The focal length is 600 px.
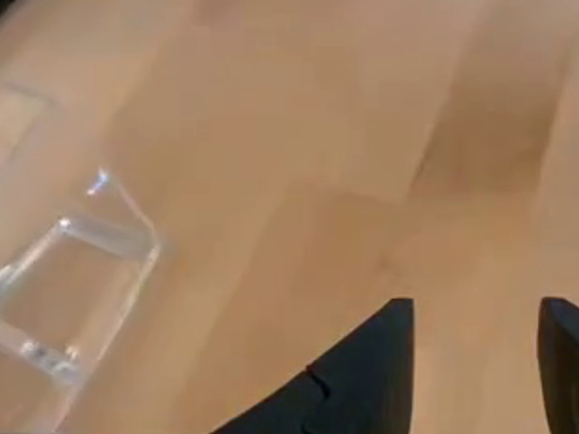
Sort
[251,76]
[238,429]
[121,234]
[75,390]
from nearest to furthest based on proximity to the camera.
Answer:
1. [238,429]
2. [75,390]
3. [121,234]
4. [251,76]

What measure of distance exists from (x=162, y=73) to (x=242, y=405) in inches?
6.41

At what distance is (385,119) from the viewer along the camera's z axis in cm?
24.8

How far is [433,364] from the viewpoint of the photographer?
189 mm

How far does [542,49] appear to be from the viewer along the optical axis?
0.25 m

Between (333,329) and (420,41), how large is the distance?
14.2 cm

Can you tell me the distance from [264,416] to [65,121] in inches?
9.79

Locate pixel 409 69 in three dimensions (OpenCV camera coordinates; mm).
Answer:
(53, -65, 261)

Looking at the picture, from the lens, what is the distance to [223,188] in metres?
0.25

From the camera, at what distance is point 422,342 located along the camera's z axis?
0.19 m

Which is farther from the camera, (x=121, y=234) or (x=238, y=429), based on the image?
(x=121, y=234)

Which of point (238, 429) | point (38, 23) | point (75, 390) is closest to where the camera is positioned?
point (238, 429)

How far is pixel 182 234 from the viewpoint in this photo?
0.785ft

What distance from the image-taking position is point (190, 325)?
0.22 m

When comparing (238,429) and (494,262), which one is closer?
(238,429)

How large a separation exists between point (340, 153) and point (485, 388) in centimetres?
11.0

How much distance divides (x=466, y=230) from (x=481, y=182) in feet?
0.07

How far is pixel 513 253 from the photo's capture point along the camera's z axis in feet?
0.66

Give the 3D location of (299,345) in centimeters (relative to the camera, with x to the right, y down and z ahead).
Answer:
(0.4, 4.3, 20.3)

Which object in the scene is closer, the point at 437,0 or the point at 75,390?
the point at 75,390

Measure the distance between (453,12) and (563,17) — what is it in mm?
51

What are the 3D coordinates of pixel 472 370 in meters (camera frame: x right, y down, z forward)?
(0.058, 0.049, 0.184)

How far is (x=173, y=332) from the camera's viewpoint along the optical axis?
0.22m
